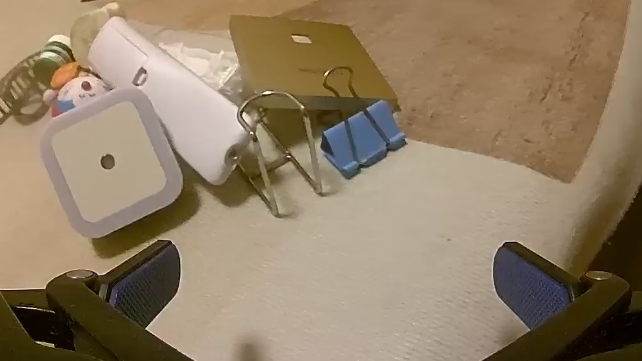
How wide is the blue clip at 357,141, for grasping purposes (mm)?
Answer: Maybe 28 mm.
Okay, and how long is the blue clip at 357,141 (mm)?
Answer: Somewhere around 42 mm.
